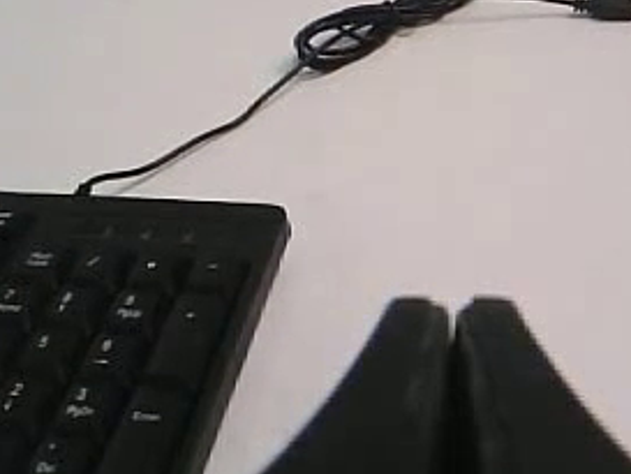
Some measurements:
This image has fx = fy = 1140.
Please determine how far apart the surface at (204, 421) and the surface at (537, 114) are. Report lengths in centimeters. Close to 21.9 cm.
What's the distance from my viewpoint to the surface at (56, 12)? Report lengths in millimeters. The surface at (56, 12) sits about 588 mm away.
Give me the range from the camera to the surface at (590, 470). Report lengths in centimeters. Approximately 8.1 cm.
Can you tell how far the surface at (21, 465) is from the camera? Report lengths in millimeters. It's roughly 319 mm from the lens.
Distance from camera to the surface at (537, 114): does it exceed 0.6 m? no
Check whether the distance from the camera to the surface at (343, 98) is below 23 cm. no
